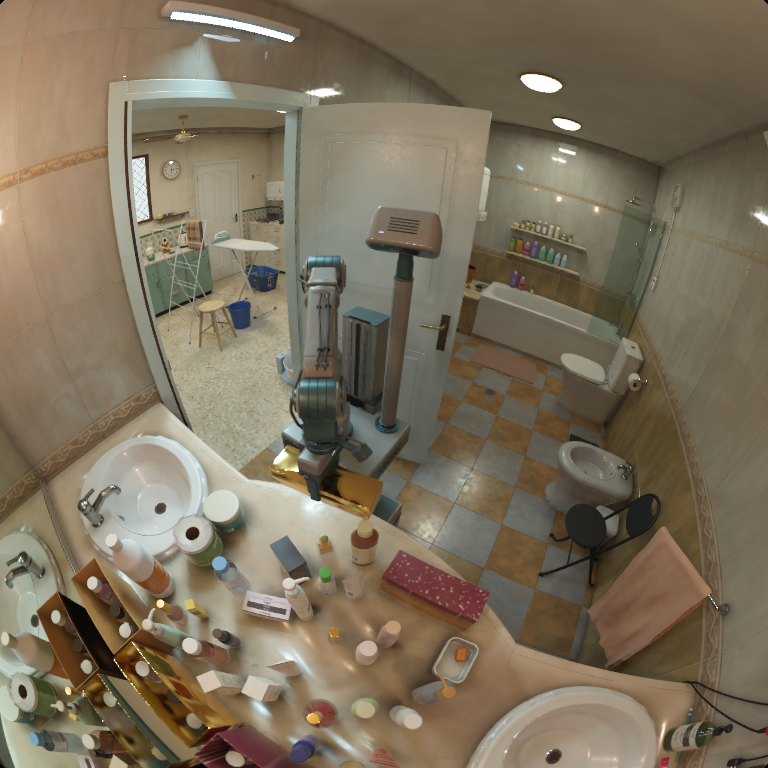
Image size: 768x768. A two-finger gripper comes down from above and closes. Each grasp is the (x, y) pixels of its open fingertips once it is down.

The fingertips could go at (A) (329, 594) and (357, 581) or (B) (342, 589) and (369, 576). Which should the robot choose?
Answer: B

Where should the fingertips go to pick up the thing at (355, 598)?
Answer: [[339, 589], [369, 571]]

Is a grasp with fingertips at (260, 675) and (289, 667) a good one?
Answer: No

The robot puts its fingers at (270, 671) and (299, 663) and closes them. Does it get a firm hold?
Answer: Yes

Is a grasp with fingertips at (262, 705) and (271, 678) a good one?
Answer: Yes

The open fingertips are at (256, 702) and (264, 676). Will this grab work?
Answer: Yes

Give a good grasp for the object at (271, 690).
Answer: [[251, 703], [267, 675]]

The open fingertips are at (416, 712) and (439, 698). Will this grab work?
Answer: No

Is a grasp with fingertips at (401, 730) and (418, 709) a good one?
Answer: Yes

